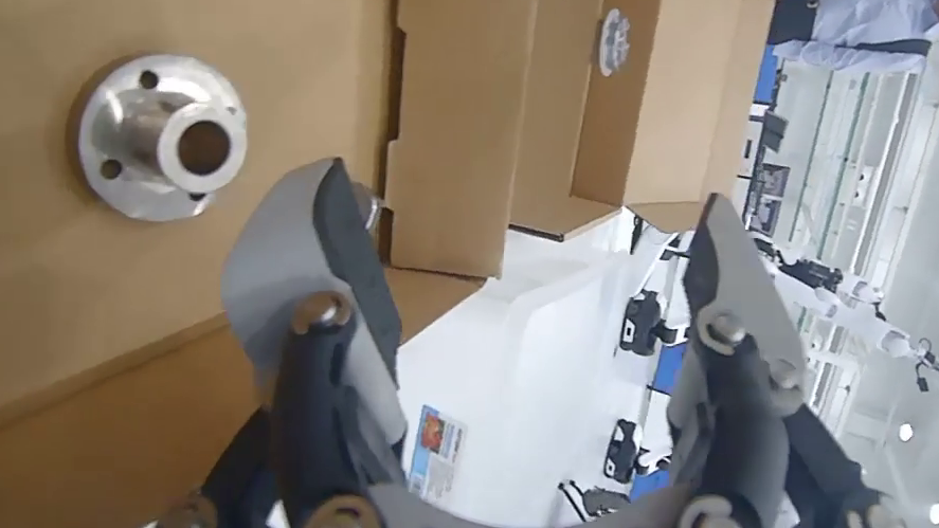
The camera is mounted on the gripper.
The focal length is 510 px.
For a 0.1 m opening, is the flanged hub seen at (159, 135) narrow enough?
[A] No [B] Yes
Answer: B
